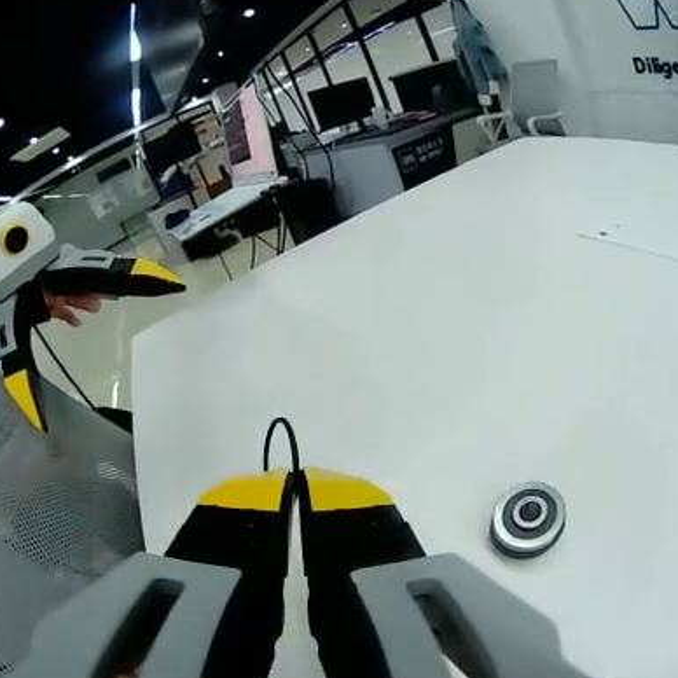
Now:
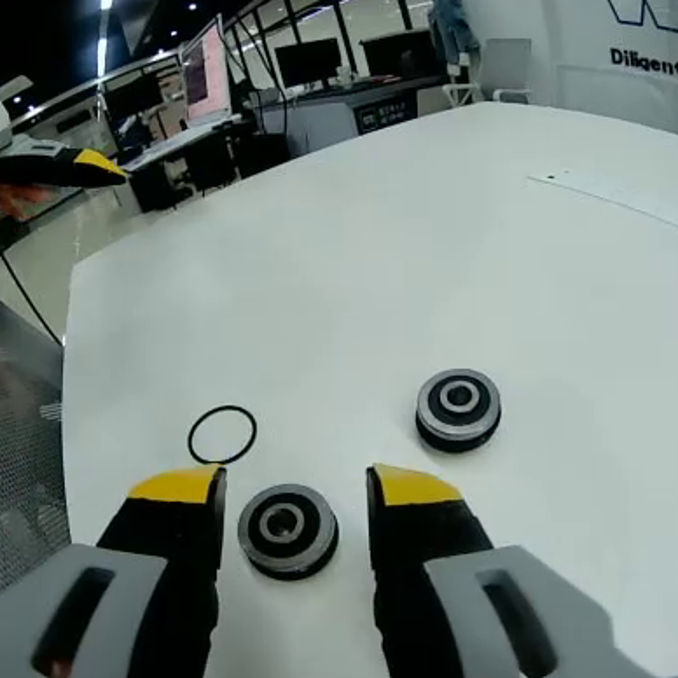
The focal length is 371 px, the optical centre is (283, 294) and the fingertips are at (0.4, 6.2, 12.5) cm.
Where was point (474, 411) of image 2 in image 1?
[544, 523]
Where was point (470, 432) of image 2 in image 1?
[541, 542]
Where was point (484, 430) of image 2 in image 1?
[551, 540]
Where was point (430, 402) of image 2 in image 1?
[504, 519]
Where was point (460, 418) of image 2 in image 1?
[531, 532]
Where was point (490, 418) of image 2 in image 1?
[556, 529]
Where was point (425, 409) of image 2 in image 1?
[499, 526]
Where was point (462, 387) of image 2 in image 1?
[532, 502]
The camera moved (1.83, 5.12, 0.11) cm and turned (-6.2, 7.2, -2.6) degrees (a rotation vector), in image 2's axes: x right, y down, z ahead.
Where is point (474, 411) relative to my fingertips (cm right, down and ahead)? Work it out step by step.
Same point in image 1: (544, 523)
Lens distortion: too large to triangulate
Depth by eye ~ 15.0 cm
Right of the camera ~ 8.9 cm
Down from the camera ~ 5.4 cm
From the fingertips = (right, down, depth) - fingertips = (8.9, 5.4, 15.0) - (0.4, 6.2, 12.5) = (8.5, -0.8, 2.5) cm
Between the fingers? no
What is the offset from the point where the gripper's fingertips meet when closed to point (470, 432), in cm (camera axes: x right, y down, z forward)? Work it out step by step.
Same point in image 1: (541, 542)
Lens distortion: too large to triangulate
Depth by eye ~ 14.4 cm
Right of the camera ~ 8.5 cm
Down from the camera ~ 6.2 cm
From the fingertips = (right, down, depth) - fingertips = (8.5, 6.2, 14.4) - (0.4, 6.2, 12.5) = (8.1, 0.0, 1.9) cm
Between the fingers? no
